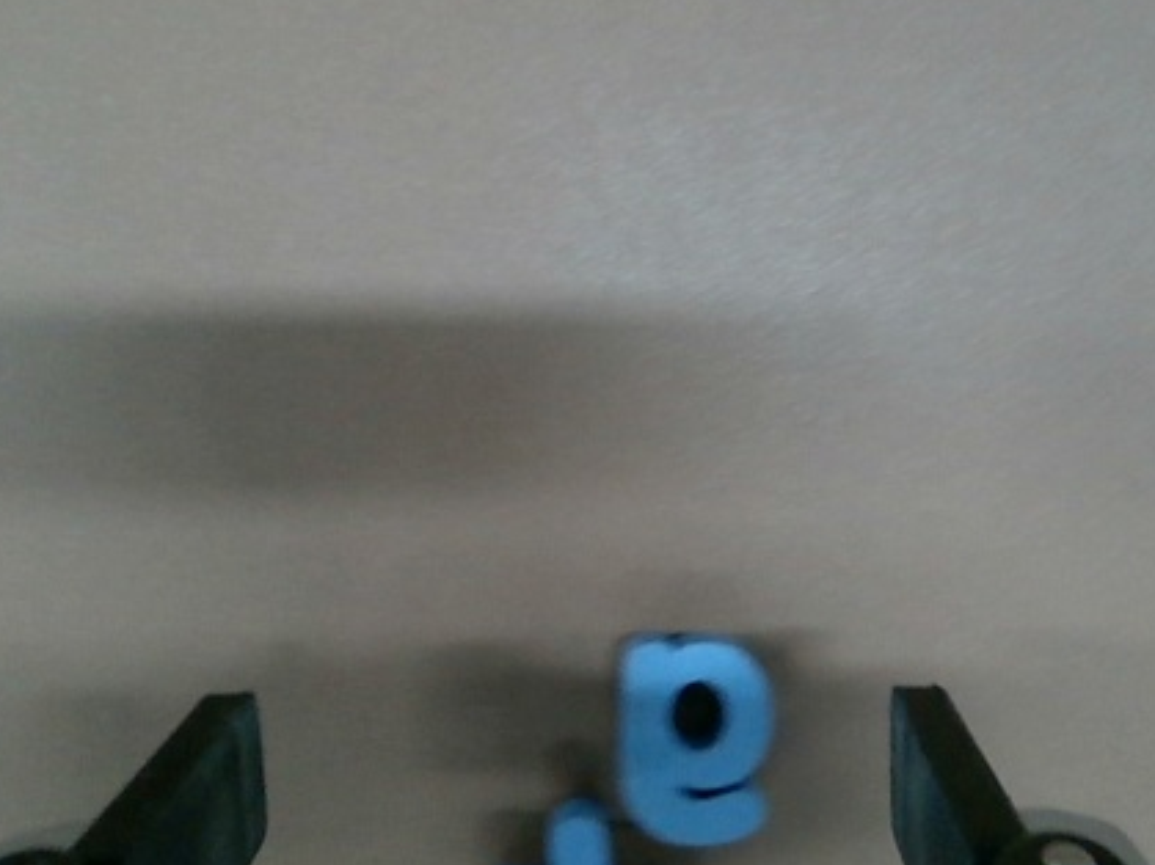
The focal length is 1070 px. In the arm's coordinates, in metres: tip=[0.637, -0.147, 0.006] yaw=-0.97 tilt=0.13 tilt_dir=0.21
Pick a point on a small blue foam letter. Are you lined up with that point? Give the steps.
Small blue foam letter: pixel (693, 698)
Spot straight below the gripper: (578, 680)
Offset right in the image ≈ 0.019 m
Offset up in the image ≈ -0.003 m
Image right, in the arm's axes = (cos(yaw), sin(yaw)) = (cos(-0.97), sin(-0.97)) = (0.565, -0.825)
Image up, in the arm's axes = (-sin(yaw), cos(yaw)) = (0.825, 0.565)
Move = offset right × image right + offset up × image up = 0.019 × (0.565, -0.825) + (-0.003) × (0.825, 0.565) = (0.008, -0.017) m
Goal = tip + move = (0.637, -0.147) + (0.008, -0.017) = (0.645, -0.164) m
Length of the move = √(0.008² + (-0.017)²) = 0.019 m
Lined up (within 0.02 m)? 0.019 < 0.02, so yes
